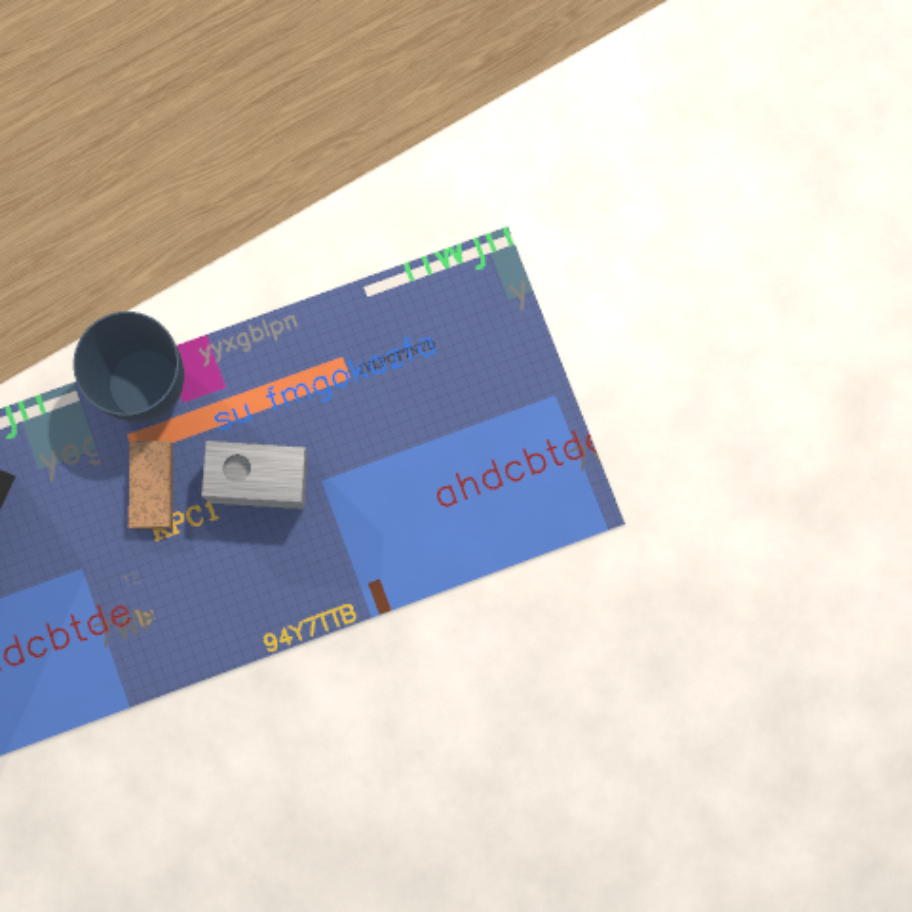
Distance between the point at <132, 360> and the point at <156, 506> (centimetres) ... 11.2 centimetres
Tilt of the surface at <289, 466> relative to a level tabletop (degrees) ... 0°
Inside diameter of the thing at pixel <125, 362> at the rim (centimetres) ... 6.8 centimetres
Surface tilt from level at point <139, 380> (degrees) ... 0°
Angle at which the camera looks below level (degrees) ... 82°
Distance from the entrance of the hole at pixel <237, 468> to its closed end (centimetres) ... 1.1 centimetres
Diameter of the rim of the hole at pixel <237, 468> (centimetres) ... 1.9 centimetres
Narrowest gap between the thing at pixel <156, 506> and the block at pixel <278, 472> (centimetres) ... 2.7 centimetres
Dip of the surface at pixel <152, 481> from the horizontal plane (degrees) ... 0°
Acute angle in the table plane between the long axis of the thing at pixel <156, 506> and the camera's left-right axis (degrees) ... 89°
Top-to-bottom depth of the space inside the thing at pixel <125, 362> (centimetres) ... 8.3 centimetres
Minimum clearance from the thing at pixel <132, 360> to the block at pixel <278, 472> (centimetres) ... 3.6 centimetres
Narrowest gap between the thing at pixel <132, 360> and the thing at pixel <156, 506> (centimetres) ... 1.4 centimetres
